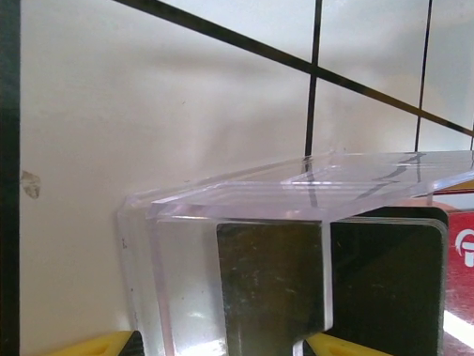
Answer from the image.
> The dark card located at (x=383, y=286) lands on which side, left or right, if the image is flipped top-to-bottom?
right
> Viewed in portrait after an anticlockwise quarter-turn, does the dark card located at (x=383, y=286) lie toward the top or bottom?
top
